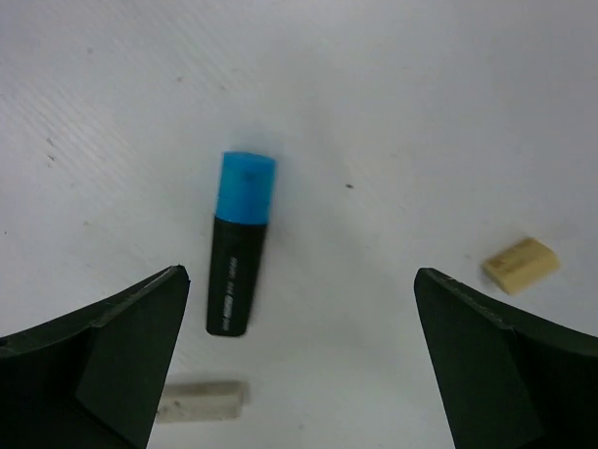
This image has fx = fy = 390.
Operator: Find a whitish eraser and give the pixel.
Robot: [200, 401]
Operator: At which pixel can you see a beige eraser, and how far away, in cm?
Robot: [520, 264], 21.4 centimeters
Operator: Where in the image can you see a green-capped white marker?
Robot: No green-capped white marker in view
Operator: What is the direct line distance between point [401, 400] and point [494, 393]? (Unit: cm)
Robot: 19.9 centimeters
